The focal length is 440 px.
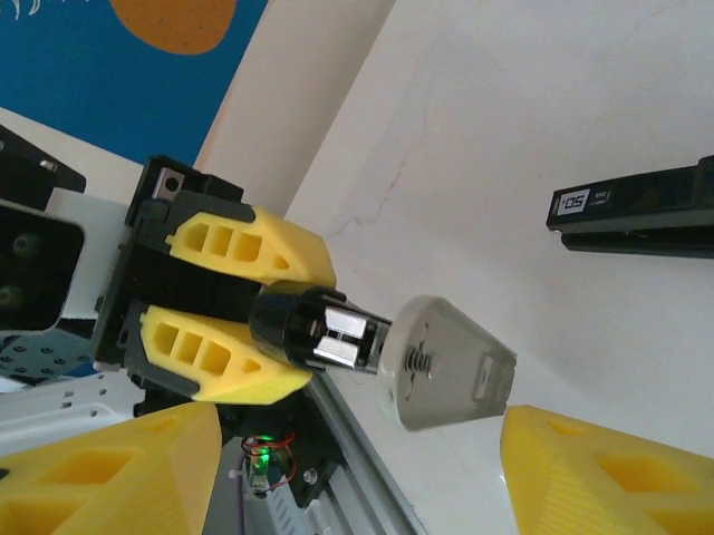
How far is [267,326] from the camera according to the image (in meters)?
0.138

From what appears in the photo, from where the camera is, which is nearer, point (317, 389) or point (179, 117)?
point (317, 389)

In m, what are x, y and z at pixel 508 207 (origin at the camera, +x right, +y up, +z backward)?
(0.116, 0.045, -0.331)

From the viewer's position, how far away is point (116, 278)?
0.584 feet

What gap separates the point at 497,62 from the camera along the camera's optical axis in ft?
1.273

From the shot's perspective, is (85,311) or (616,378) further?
(616,378)

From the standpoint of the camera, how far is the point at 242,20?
570 millimetres

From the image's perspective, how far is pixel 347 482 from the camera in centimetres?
37.8

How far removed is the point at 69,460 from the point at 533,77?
1.262ft

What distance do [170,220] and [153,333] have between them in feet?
0.146

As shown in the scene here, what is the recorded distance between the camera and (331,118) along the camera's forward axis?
0.680 meters

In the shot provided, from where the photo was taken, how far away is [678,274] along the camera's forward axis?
0.230 m

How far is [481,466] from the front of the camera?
0.284 m

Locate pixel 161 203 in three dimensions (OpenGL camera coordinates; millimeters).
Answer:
(-79, 26, -177)

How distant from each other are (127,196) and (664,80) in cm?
59.7

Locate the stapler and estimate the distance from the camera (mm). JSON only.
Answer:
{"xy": [647, 211], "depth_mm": 208}

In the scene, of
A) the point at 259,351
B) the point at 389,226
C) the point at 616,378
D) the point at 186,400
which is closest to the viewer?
the point at 259,351

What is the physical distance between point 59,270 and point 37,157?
0.288 ft
